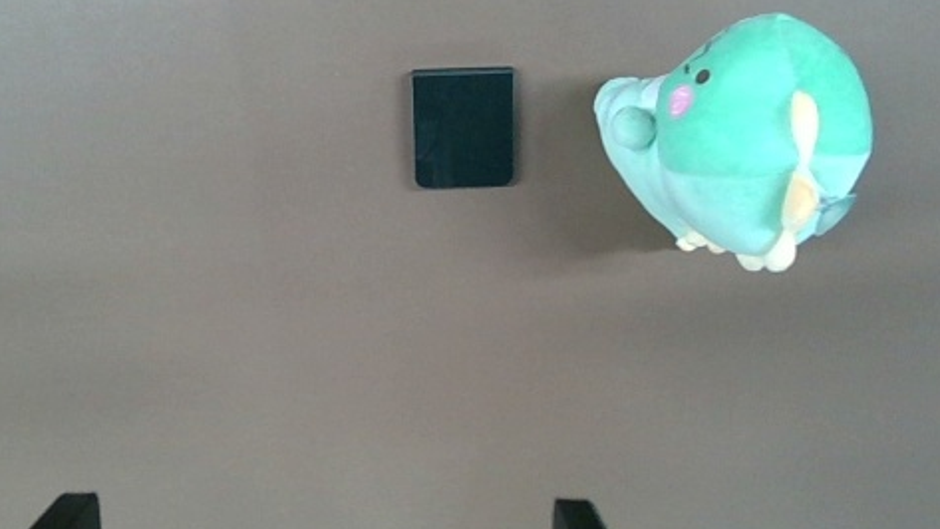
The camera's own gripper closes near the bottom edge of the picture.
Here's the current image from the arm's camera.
For the jaws to point directly at the plush at (744, 146), the camera frame direction is up.
The plush at (744, 146) is positioned to the gripper's right.
The remaining forward travel before the fingers are even with the plush at (744, 146) is 22.2 cm.
